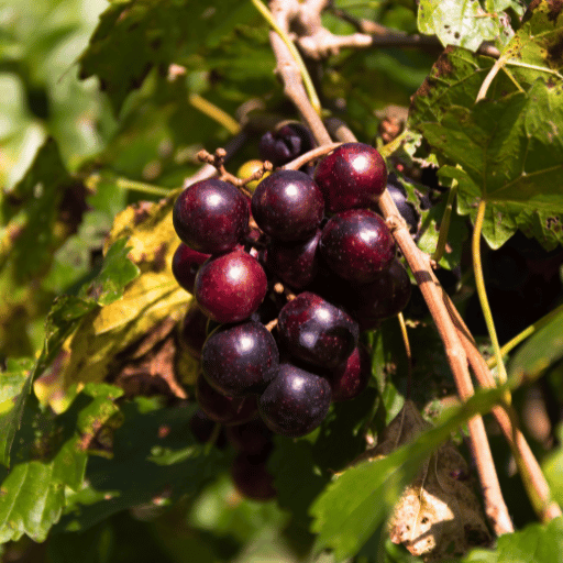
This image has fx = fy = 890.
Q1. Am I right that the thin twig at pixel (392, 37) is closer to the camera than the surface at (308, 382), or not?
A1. No.

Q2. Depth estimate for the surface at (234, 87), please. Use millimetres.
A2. The depth is 421mm.

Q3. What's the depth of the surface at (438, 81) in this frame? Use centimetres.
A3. It's 25.6cm away.

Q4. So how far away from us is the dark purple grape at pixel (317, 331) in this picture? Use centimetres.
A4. The depth is 23.4cm.

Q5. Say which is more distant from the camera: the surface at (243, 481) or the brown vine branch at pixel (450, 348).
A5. I think the surface at (243, 481).

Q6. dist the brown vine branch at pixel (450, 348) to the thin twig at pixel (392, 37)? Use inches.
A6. 6.1in or so.

